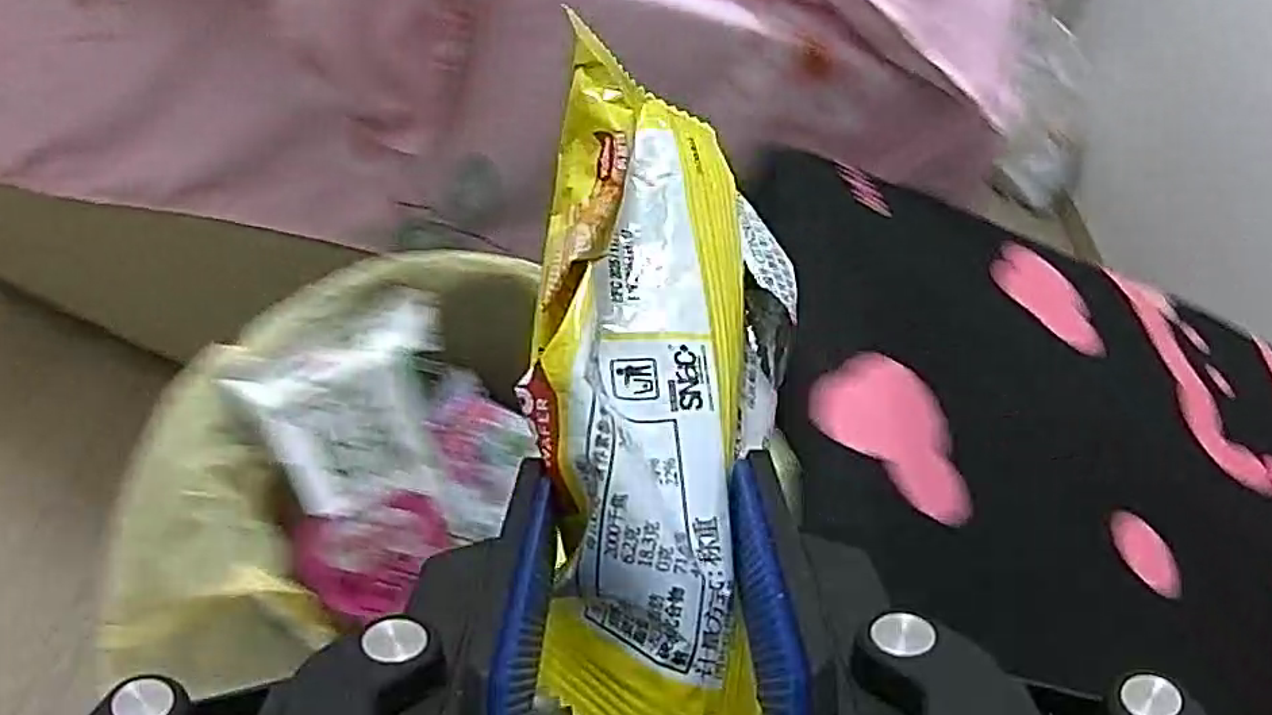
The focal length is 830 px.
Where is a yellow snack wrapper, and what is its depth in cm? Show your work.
Location: (634, 383)
Edge pixels: (525, 404), (743, 395)
Span in pixels = √((743 − 525)² + (404 − 395)²) = 218 px
Actual span ≈ 3.1 cm
Depth = focal length × actual span / span in pixels = 830 × 3.1 / 218 = 11.8 cm
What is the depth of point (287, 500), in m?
0.278
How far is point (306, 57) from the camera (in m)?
0.511
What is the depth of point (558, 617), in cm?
11.7
